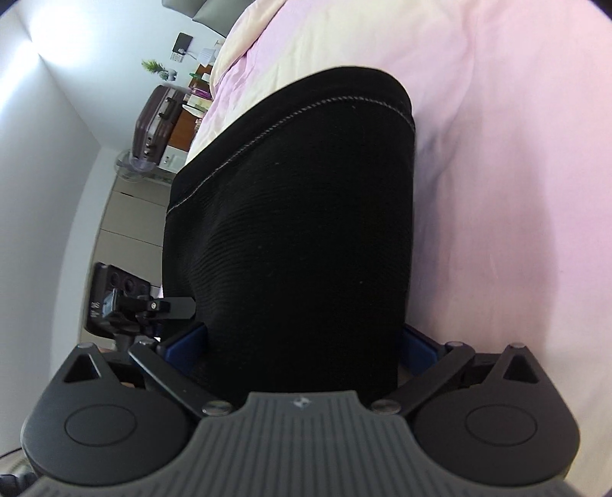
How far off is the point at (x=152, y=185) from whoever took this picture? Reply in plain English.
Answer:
Somewhere near 255.9 cm.
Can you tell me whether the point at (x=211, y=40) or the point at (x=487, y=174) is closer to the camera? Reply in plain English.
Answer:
The point at (x=487, y=174).
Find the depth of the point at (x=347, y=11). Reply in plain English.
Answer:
Roughly 25.0 cm.
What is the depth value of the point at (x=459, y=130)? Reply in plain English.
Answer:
13.7 cm, roughly.
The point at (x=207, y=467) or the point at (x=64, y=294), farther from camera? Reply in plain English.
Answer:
the point at (x=64, y=294)
